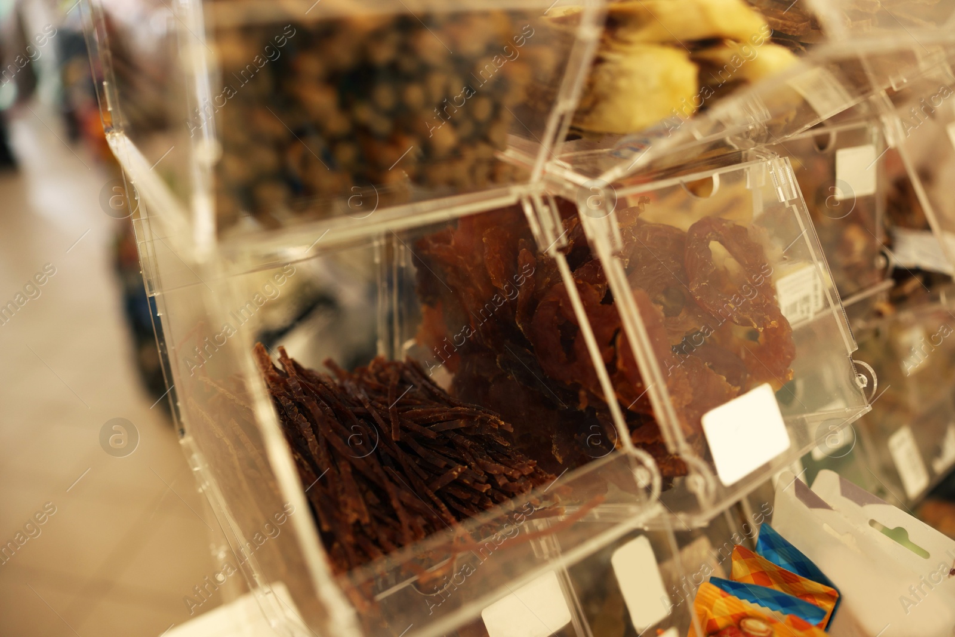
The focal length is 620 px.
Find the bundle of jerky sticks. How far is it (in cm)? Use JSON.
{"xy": [390, 453], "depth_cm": 36.4}
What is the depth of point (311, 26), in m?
0.43
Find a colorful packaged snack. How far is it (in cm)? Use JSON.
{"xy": [772, 600], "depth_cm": 41.6}
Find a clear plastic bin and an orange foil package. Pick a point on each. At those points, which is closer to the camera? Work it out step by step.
Clear plastic bin: pixel (717, 324), depth ≈ 38.9 cm
Orange foil package: pixel (782, 581), depth ≈ 43.8 cm
Depths: 38.9 < 43.8
Closer to the camera: clear plastic bin
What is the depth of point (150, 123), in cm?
42.8
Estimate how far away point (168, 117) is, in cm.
42.6
